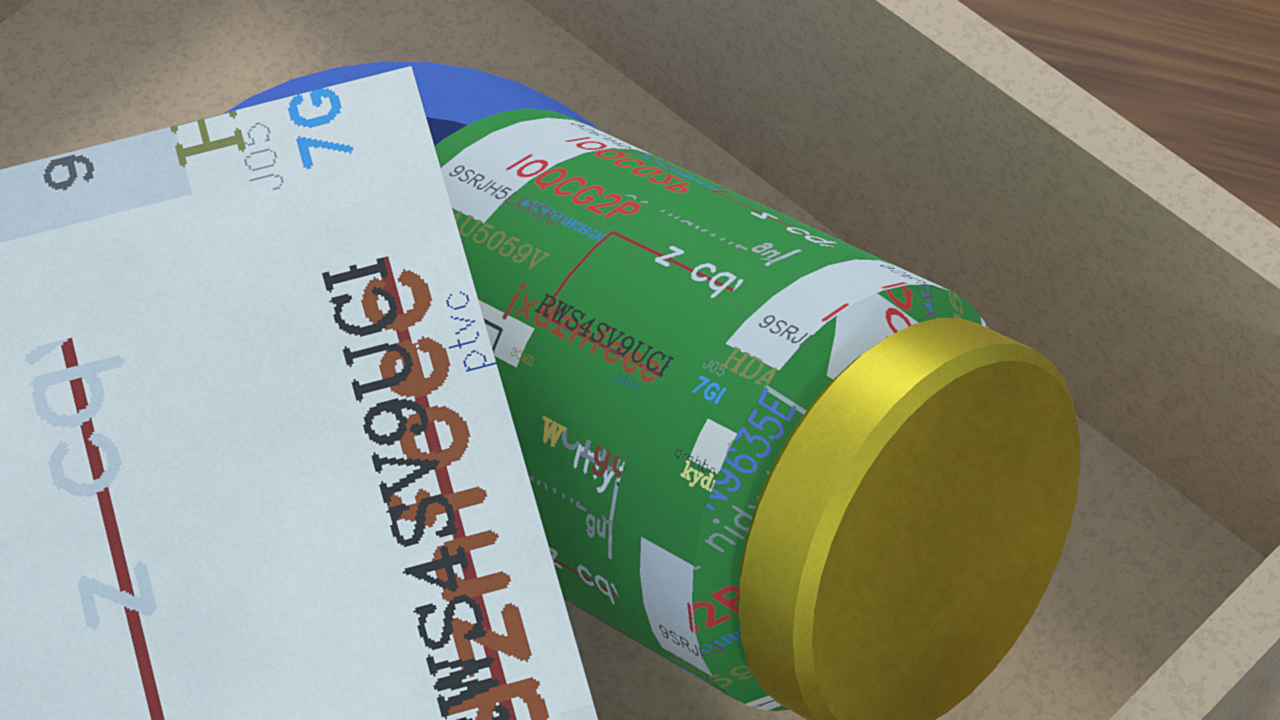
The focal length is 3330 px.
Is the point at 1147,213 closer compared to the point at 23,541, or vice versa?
the point at 23,541

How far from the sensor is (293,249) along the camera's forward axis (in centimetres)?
51.1

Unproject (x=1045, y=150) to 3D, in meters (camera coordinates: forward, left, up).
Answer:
(0.589, -0.072, 0.037)

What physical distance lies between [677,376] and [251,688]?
7.9 cm

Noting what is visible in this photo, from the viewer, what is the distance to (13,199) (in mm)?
513

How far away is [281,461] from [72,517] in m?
0.032

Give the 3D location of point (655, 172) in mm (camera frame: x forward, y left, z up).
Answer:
(541, -3, 30)

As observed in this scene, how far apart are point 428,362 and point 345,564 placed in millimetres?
34

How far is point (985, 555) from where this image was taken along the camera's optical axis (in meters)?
0.516

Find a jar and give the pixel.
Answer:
(759,429)

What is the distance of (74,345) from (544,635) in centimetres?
8.5

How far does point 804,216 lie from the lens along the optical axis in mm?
659

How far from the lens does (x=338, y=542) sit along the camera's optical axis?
49.6cm

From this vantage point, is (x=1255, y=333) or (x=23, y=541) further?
(x=1255, y=333)

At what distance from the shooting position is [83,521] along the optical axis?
19.53 inches

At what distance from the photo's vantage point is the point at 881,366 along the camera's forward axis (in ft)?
1.617

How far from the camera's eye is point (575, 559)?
518 millimetres

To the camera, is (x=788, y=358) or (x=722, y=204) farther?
(x=722, y=204)
